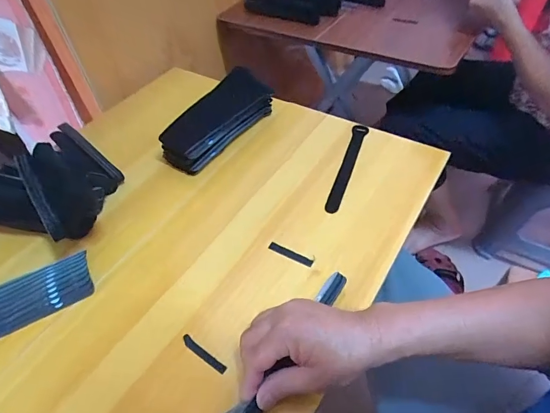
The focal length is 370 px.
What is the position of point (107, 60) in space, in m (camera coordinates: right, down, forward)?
(-0.505, -0.438, 1.110)

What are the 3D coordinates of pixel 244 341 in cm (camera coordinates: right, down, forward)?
(-2.8, 12.7, 34.8)

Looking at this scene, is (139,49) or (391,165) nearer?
(391,165)

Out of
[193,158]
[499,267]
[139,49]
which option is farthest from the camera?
[139,49]

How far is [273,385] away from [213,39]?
1141 mm

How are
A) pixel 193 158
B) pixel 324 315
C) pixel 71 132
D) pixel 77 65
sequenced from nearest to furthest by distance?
1. pixel 324 315
2. pixel 193 158
3. pixel 71 132
4. pixel 77 65

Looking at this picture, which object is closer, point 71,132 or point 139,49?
point 71,132

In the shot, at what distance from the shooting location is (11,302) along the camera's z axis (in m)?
0.433

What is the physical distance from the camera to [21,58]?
0.680 meters

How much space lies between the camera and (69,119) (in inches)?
29.99

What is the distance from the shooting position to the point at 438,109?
2.654ft

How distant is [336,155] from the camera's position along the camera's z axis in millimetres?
588

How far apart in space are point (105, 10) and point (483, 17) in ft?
2.922

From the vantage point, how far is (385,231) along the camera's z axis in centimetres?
48.3

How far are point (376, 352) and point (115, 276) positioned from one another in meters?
0.327

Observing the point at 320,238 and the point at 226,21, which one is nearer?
the point at 320,238

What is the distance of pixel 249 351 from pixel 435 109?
0.697 metres

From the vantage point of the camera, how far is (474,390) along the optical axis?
442 mm

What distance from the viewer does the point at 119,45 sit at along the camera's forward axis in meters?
1.065

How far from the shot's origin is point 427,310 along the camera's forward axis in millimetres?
340

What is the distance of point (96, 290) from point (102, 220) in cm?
11.3

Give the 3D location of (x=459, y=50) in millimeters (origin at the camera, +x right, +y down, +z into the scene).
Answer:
(367, -311, 734)

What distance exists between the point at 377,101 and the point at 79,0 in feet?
3.510
